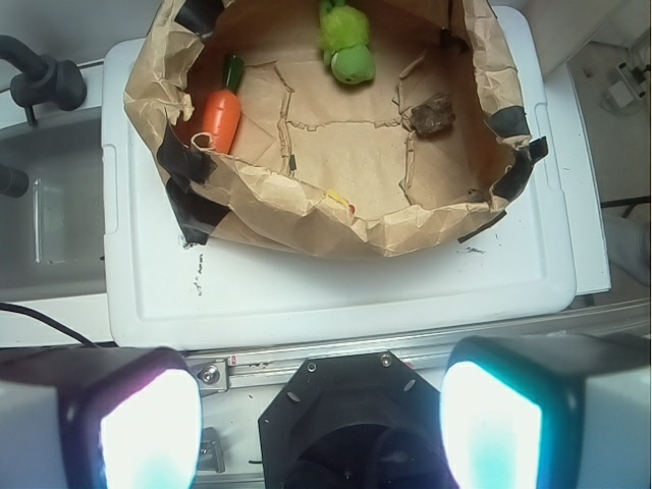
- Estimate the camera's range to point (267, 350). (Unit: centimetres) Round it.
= 29
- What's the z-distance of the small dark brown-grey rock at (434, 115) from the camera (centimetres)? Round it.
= 28
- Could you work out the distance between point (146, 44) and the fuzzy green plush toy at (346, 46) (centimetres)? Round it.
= 16
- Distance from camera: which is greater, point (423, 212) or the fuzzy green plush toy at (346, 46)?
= fuzzy green plush toy at (346, 46)
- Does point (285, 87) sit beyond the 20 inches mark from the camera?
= no
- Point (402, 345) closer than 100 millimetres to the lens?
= no
